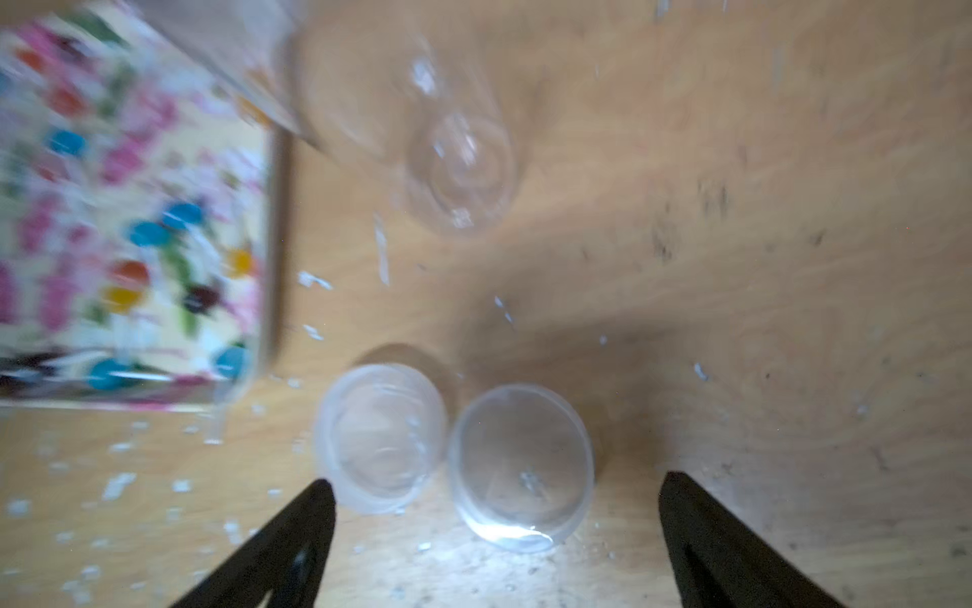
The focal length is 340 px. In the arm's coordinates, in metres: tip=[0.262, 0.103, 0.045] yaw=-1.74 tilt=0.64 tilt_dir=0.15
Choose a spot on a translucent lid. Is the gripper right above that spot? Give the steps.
Translucent lid: pixel (521, 459)
Spot straight below the gripper: (517, 454)
Gap right in the picture ≈ 0.001 m
Gap up in the picture ≈ -0.002 m
Picture right, in the arm's axes = (cos(yaw), sin(yaw)) = (cos(-1.74), sin(-1.74)) = (-0.168, -0.986)
Picture up, in the arm's axes = (-sin(yaw), cos(yaw)) = (0.986, -0.168)
Move = gap right × picture right + gap up × picture up = 0.001 × (-0.168, -0.986) + (-0.002) × (0.986, -0.168) = (-0.002, -0.001) m
Goal = tip + move = (0.262, 0.103) + (-0.002, -0.001) = (0.260, 0.102) m
Length of the move = √((-0.002)² + (-0.001)²) = 0.002 m
Lined up (within 0.02 m)? 0.002 < 0.02, so yes
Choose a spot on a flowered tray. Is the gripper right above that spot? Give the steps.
Flowered tray: pixel (136, 210)
Spot straight below the gripper: (517, 454)
Gap right in the picture ≈ -0.214 m
Gap up in the picture ≈ 0.108 m
Picture right, in the arm's axes = (cos(yaw), sin(yaw)) = (cos(-1.74), sin(-1.74)) = (-0.168, -0.986)
Picture up, in the arm's axes = (-sin(yaw), cos(yaw)) = (0.986, -0.168)
Move = gap right × picture right + gap up × picture up = -0.214 × (-0.168, -0.986) + 0.108 × (0.986, -0.168) = (0.142, 0.193) m
Goal = tip + move = (0.262, 0.103) + (0.142, 0.193) = (0.404, 0.296) m
Length of the move = √(0.142² + 0.193²) = 0.240 m
Lined up (within 0.02 m)? 0.240 ≥ 0.02, so no
